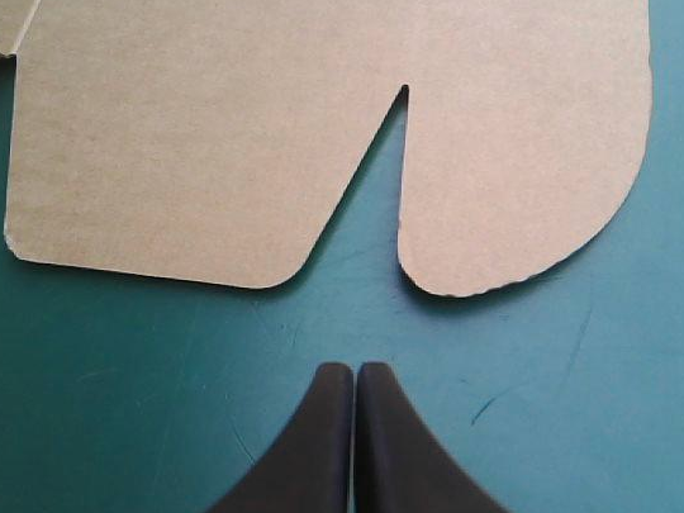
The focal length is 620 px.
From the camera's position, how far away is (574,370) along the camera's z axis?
0.654 ft

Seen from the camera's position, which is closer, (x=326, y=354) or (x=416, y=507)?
(x=416, y=507)

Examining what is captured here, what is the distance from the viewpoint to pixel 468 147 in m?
0.23

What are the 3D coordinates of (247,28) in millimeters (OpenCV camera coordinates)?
(-41, -99, 271)

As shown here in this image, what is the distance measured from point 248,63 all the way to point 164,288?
101mm

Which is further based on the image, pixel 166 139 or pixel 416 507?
pixel 166 139

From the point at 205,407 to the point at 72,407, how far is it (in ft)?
0.16

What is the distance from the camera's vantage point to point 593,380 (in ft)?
0.65

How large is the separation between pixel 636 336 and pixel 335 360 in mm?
99

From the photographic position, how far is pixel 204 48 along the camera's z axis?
27.2cm

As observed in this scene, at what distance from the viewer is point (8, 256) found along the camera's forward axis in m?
0.25

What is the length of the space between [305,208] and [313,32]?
80 mm

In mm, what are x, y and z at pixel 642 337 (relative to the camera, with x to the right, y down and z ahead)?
(95, 26, 200)

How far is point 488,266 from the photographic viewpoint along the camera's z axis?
0.21m

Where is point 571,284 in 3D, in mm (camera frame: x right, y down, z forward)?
(77, 9, 209)

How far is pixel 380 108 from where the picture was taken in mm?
246

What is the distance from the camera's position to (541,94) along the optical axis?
23.6 centimetres

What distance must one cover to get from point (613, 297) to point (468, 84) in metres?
0.10

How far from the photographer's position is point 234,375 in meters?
0.23
